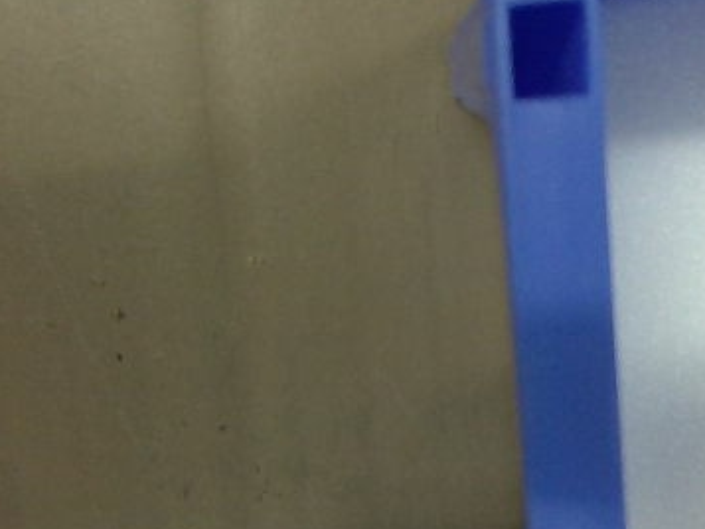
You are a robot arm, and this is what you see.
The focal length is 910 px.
| the spot at (155, 46) range from camera (m) | 0.23 |
| measured depth of the spot at (423, 512) (m) | 0.25 |
| camera-to-spot at (10, 453) distance (m) | 0.25 |
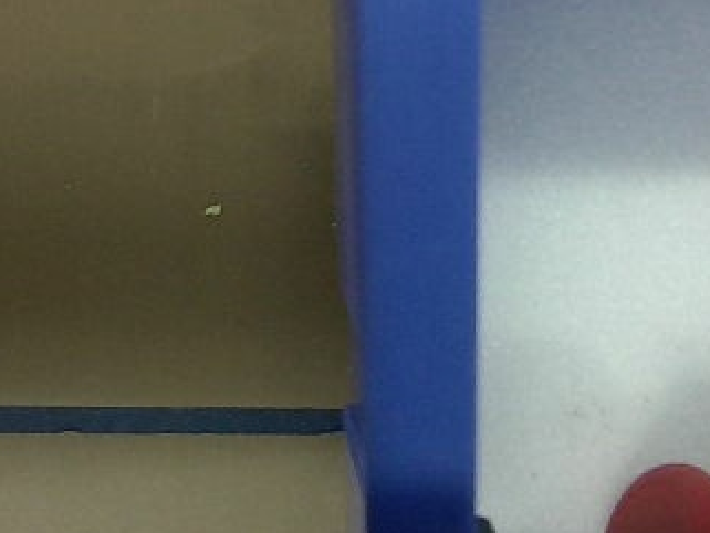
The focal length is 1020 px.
| the spot at (697, 5) range from camera (m) | 0.30 |
| measured depth of the spot at (368, 96) (m) | 0.10 |
| camera-to-spot at (162, 25) distance (m) | 0.32 |
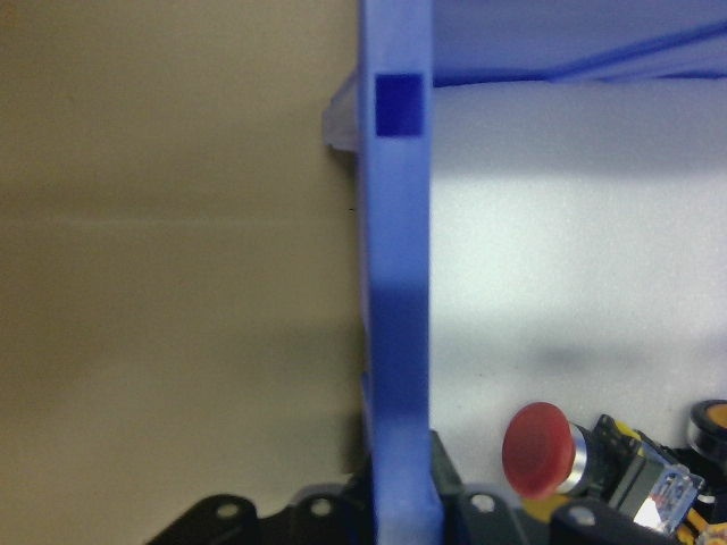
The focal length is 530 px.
| the spot at (155, 134) range from camera (m) | 0.22 |
| measured depth of the spot at (295, 107) (m) | 0.22 |
| camera-to-spot at (39, 225) distance (m) | 0.22 |
